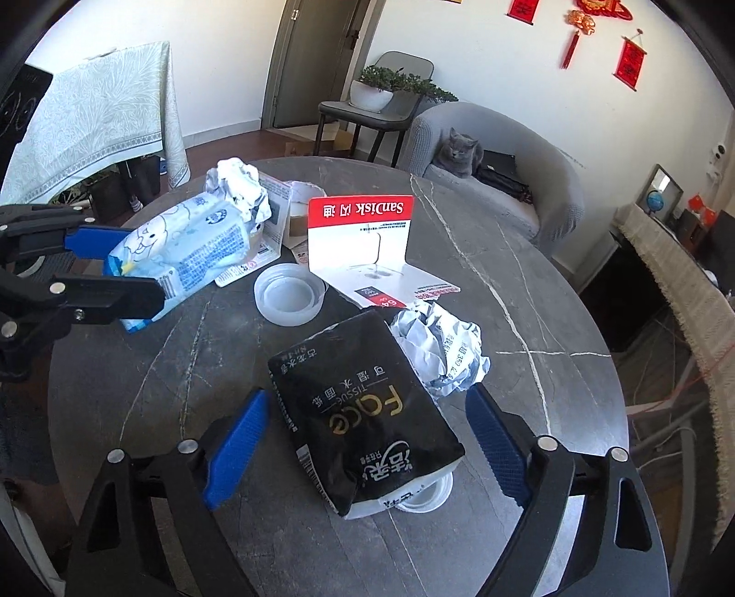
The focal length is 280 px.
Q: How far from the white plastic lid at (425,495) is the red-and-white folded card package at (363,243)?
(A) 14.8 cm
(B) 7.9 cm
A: A
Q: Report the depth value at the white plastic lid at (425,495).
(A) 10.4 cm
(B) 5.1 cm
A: A
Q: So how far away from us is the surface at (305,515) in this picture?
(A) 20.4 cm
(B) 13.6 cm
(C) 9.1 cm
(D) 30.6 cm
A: C
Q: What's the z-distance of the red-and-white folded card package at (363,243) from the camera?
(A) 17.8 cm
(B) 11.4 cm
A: A
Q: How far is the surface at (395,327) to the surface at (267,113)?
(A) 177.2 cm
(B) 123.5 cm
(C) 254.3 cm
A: C
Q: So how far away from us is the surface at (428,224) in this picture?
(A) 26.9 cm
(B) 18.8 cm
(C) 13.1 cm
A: A
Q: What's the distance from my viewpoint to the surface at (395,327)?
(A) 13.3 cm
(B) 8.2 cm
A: A
